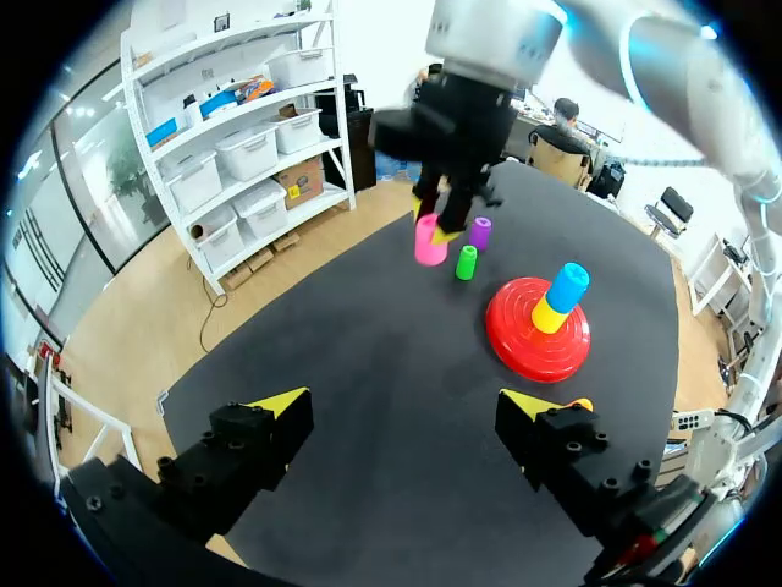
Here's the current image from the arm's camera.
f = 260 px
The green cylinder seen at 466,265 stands 52 millimeters high.
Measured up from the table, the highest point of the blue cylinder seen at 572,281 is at 125 millimeters.
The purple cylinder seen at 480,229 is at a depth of 425 millimeters.
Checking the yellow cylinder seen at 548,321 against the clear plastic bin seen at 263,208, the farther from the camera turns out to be the clear plastic bin.
